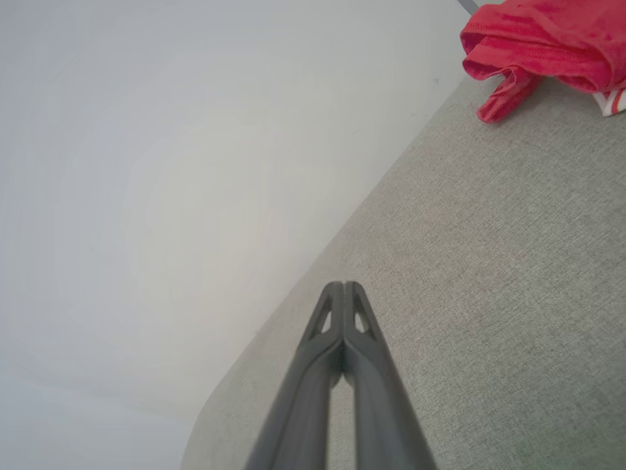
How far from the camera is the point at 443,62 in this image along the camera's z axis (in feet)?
1.714

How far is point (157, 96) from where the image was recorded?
512 millimetres

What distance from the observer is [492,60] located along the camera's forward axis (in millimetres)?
215

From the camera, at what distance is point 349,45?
50.3 centimetres

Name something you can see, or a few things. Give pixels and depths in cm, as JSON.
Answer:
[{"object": "garment", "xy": [581, 45], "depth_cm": 16.1}]

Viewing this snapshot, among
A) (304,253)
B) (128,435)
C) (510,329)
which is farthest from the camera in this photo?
(128,435)

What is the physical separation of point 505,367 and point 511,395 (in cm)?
1.3

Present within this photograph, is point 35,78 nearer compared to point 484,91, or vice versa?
point 484,91

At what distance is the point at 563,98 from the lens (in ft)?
0.644

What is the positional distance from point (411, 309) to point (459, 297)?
0.040 metres

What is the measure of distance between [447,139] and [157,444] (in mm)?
1188

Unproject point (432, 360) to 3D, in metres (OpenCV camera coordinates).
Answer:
(0.073, 0.077, 0.192)

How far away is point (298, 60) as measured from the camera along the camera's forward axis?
19.88 inches

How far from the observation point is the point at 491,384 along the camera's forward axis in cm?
15.5

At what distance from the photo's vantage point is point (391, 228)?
304mm

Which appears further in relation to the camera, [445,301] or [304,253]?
[304,253]

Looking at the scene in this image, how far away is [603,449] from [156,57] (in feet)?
1.992

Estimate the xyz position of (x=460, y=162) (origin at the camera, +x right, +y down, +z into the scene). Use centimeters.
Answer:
(12.3, -6.0, 25.9)
